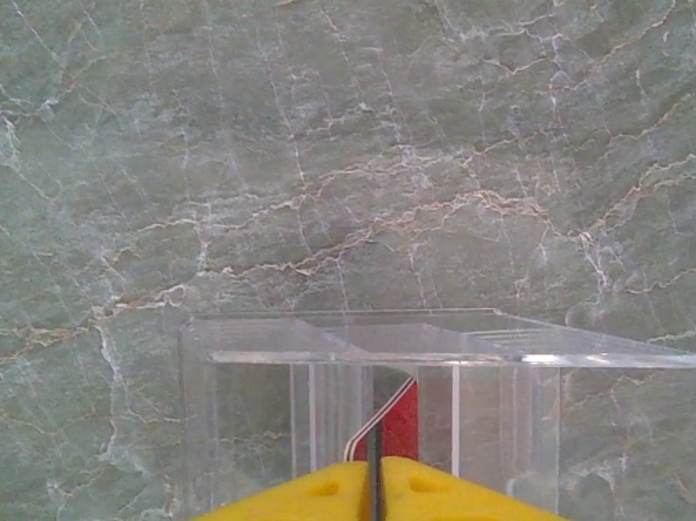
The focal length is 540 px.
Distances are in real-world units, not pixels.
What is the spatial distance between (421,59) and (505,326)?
0.272 ft

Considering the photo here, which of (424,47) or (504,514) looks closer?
(504,514)

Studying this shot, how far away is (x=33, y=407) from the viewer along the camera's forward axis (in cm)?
15.7

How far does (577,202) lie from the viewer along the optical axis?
0.527 ft

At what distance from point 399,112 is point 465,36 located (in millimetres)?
30

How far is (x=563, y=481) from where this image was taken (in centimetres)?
16.2

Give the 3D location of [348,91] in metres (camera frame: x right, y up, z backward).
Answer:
(0.000, 0.049, -0.158)

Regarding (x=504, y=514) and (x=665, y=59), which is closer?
(x=504, y=514)

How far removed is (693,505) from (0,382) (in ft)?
0.707

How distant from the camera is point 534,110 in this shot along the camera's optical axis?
0.160 m

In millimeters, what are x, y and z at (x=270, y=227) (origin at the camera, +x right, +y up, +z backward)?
(-22, 9, -158)

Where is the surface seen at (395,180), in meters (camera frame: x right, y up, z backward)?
(0.014, 0.023, -0.159)

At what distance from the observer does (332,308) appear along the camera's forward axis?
159 mm

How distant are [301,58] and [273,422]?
0.107 meters

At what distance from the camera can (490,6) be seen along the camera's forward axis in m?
0.158

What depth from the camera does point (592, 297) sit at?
0.161 m

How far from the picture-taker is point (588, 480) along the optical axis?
0.163 m

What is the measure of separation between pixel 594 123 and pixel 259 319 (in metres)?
0.117

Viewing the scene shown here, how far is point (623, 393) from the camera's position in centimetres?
16.2

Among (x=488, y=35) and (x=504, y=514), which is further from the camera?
(x=488, y=35)

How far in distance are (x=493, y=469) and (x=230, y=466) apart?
7.9cm
